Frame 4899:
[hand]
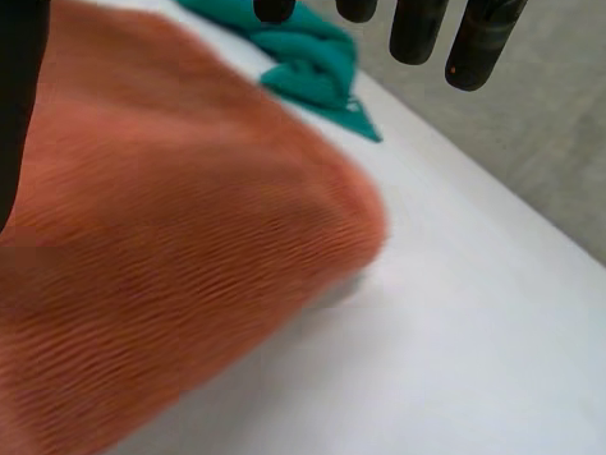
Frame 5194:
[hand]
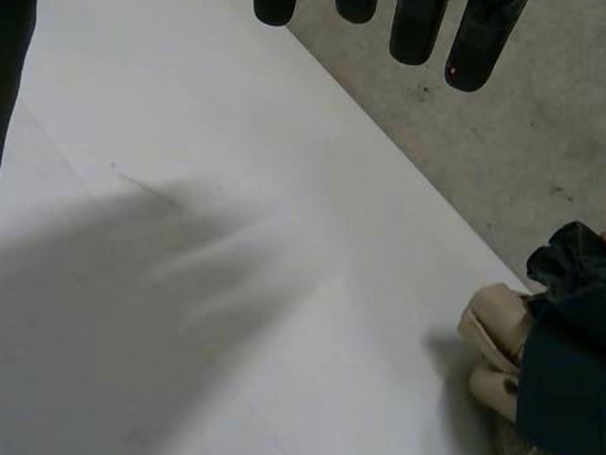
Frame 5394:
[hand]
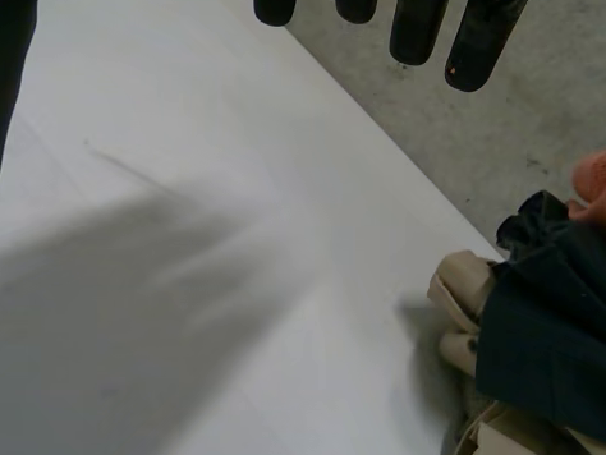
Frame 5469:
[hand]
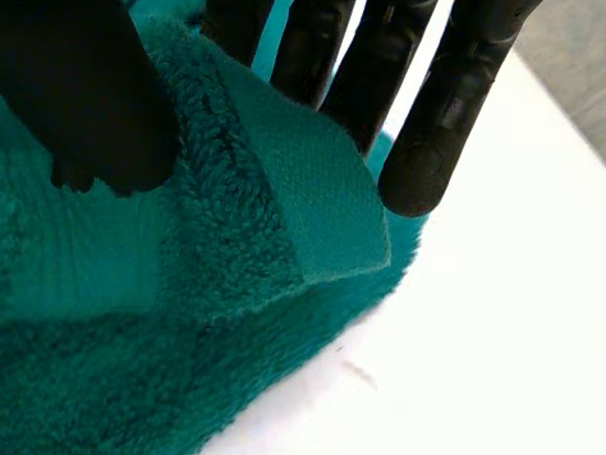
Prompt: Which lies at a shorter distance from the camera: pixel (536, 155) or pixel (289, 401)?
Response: Pixel (289, 401).

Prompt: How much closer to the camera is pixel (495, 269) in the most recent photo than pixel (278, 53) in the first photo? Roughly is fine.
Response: 21 centimetres.

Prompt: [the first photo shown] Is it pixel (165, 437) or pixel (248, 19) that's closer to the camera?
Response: Pixel (165, 437).

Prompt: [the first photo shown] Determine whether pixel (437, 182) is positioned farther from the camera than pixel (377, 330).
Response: Yep.

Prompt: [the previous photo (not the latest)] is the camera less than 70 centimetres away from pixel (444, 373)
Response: Yep.

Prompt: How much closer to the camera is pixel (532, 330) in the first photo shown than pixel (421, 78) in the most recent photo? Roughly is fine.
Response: 6 centimetres.

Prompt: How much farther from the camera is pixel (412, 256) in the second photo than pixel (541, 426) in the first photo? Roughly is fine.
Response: 16 centimetres.

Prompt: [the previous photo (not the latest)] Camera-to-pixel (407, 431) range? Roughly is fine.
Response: 27 centimetres.

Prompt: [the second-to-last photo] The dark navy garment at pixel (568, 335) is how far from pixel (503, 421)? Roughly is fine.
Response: 6 centimetres.

